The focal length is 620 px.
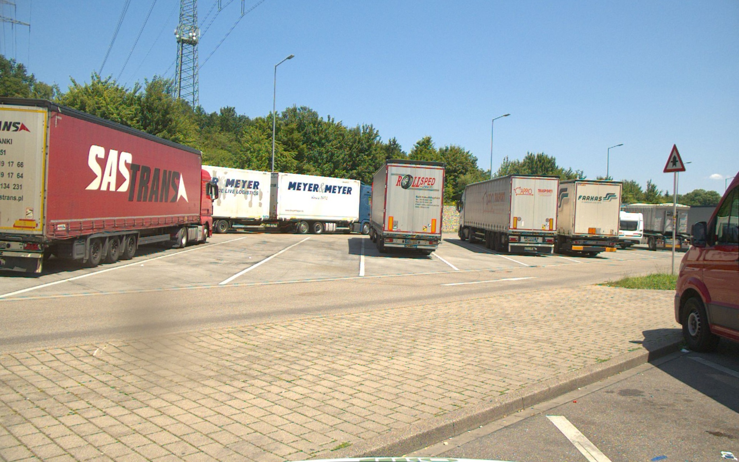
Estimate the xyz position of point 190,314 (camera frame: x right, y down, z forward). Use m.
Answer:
(-2.99, 1.35, 10.05)

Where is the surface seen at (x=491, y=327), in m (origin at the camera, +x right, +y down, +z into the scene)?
(1.63, 1.34, 8.75)

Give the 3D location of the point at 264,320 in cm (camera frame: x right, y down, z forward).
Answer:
(-168, 135, 941)

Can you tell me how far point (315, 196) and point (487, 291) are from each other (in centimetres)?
3165

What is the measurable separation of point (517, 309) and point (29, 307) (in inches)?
329

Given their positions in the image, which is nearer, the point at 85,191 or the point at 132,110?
the point at 85,191

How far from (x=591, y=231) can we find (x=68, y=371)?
31072mm

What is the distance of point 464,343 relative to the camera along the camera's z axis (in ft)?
24.8

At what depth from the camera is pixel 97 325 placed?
8786 mm

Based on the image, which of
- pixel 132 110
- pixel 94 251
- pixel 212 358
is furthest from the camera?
pixel 132 110

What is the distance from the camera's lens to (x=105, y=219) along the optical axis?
17.9 metres

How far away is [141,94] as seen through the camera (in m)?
46.0

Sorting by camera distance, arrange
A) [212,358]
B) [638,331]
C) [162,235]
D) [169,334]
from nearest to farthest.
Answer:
[212,358] → [169,334] → [638,331] → [162,235]

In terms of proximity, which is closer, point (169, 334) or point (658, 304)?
point (169, 334)

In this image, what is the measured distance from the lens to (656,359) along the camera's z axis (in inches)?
293

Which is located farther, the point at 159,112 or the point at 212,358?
the point at 159,112

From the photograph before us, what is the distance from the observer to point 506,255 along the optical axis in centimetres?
3109

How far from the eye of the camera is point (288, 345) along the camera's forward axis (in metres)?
7.04

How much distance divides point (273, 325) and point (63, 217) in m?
9.81

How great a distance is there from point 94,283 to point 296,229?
2970 centimetres

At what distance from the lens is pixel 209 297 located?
41.6 feet

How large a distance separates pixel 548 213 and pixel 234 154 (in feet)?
97.3

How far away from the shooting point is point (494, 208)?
3560cm
